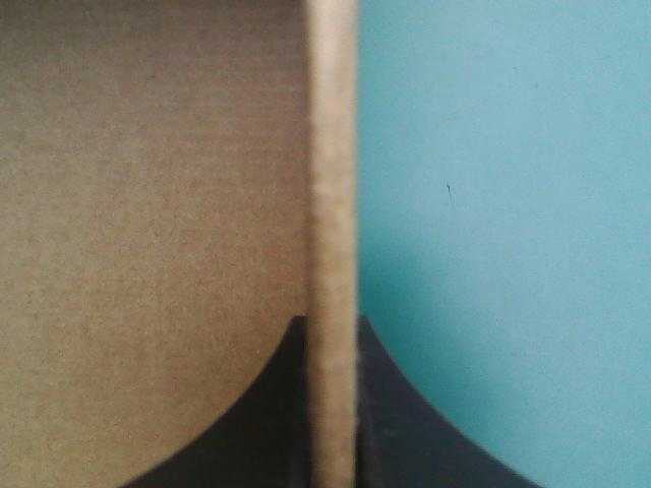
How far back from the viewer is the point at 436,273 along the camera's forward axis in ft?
1.04

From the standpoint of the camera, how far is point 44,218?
15.1cm

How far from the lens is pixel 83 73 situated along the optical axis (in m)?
0.15

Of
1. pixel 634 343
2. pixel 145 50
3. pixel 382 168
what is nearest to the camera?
pixel 145 50

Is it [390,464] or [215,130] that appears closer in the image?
[390,464]

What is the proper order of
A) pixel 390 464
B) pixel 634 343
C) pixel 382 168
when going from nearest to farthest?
pixel 390 464, pixel 634 343, pixel 382 168

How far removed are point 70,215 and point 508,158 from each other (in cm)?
26.4

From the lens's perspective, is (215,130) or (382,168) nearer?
(215,130)

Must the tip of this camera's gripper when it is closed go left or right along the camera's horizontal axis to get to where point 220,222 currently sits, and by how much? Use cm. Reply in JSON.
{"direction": "left", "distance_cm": 3.3}

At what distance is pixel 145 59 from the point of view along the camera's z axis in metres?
0.15

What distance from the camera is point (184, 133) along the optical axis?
14.9 cm

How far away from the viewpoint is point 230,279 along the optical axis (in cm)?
15.4

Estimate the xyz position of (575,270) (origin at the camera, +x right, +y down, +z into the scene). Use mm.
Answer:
(148, 30, 299)

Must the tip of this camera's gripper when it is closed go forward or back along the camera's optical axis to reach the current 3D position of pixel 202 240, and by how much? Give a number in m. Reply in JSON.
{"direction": "forward", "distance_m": 0.030}

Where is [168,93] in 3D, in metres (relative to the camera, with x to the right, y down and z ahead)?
(-0.046, -0.037, 0.147)

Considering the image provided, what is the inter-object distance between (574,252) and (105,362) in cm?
26.2

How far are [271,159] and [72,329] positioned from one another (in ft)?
0.26

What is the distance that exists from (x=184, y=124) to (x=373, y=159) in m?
0.21

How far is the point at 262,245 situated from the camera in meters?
0.15

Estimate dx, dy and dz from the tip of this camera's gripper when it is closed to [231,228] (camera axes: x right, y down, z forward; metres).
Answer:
(-0.030, -0.030, 0.030)

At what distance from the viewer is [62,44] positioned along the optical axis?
145mm

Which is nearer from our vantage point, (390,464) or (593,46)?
(390,464)

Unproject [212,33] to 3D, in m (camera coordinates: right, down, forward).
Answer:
(-0.032, -0.054, 0.146)

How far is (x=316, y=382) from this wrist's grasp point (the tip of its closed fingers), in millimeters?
45

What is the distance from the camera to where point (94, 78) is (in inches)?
5.77

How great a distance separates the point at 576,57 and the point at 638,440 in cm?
23.2

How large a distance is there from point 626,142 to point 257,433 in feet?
1.04
